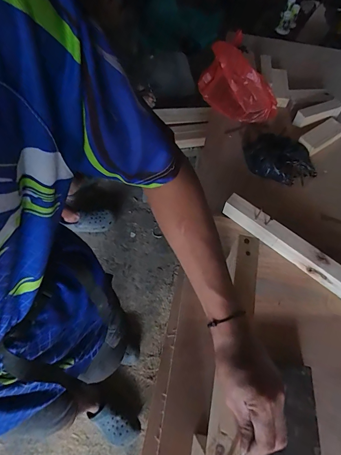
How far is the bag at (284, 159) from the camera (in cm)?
79.8
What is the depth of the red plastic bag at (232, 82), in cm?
84.9
